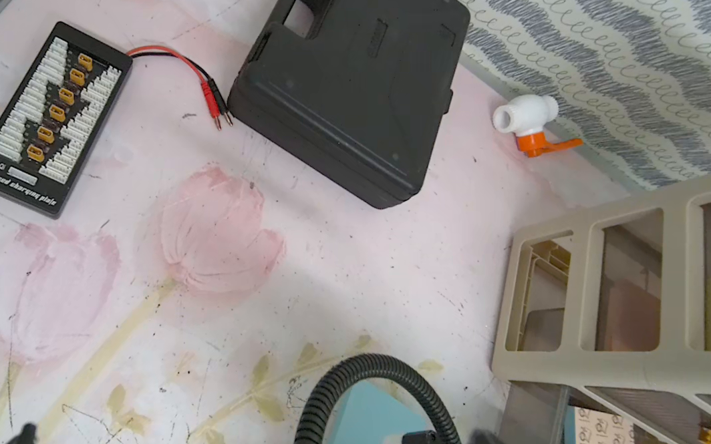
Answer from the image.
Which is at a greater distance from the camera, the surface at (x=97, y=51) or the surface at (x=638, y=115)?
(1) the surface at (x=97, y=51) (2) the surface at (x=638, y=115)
2

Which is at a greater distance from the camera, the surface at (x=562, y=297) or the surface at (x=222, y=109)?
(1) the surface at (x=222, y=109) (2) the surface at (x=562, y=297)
2

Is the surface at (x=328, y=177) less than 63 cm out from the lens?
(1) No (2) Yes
2

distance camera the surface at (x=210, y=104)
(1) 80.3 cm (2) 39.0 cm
2

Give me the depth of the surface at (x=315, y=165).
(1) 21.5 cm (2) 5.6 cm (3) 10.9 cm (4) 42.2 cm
4

